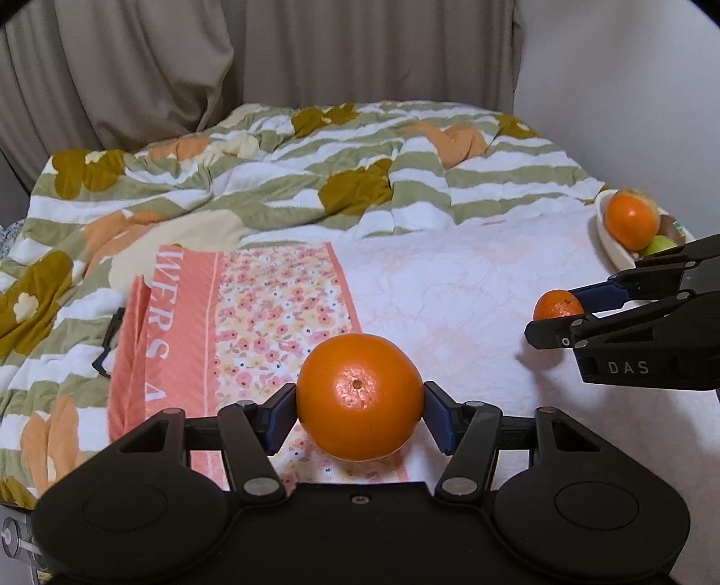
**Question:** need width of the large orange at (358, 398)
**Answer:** 5.3 cm

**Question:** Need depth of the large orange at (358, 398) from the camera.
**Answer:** 12.6 cm

